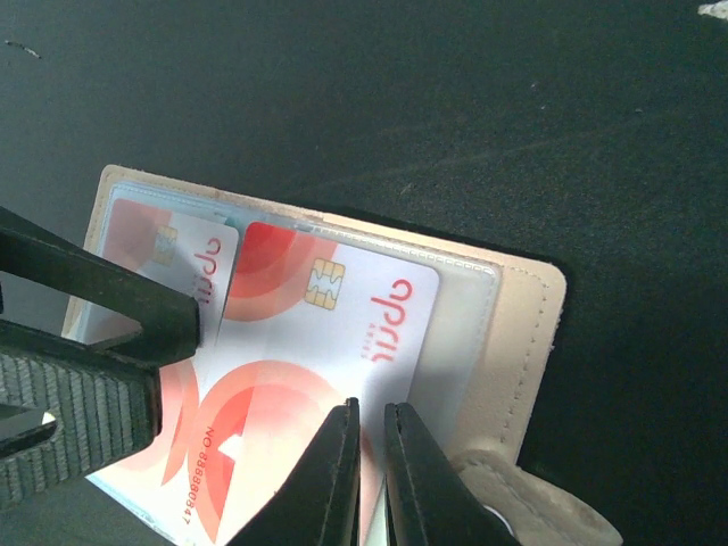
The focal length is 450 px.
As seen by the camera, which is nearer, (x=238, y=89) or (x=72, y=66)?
(x=238, y=89)

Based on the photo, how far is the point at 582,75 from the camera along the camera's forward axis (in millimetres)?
89

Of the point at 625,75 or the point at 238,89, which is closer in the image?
the point at 625,75

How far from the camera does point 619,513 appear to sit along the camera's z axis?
0.259ft

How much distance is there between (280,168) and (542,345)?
83mm

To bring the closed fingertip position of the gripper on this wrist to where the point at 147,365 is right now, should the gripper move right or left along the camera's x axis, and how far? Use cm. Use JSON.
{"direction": "left", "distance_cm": 4.2}

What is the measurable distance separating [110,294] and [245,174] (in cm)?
5.0

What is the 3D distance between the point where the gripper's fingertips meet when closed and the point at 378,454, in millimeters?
7

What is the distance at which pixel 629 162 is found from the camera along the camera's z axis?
8.4cm

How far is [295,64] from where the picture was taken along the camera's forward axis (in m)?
0.128

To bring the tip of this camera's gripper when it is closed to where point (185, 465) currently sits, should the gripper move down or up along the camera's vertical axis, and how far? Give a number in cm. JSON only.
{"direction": "down", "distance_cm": 1.9}

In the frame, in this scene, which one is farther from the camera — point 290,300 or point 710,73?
point 290,300

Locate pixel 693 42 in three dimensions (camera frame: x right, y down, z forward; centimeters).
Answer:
(6.1, -4.2, 8.1)

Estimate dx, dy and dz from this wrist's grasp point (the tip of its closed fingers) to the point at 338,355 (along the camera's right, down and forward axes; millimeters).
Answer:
(-8, -14, 9)

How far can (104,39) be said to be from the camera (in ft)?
0.594

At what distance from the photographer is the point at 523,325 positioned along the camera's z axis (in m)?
0.087

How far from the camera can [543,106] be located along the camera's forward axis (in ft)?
0.304

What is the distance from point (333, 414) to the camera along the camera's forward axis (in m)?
0.086

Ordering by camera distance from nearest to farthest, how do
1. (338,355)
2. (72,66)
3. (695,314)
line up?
(695,314) → (338,355) → (72,66)

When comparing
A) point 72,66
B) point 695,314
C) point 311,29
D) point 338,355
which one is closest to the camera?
point 695,314

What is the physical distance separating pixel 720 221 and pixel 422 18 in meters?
0.079

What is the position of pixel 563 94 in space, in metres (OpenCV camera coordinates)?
(0.042, -0.037, 0.091)

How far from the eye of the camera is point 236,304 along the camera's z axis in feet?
0.388

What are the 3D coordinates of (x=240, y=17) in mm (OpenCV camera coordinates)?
(-38, -82, 141)

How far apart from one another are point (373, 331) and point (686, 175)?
0.067 m

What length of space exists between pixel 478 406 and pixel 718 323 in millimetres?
44
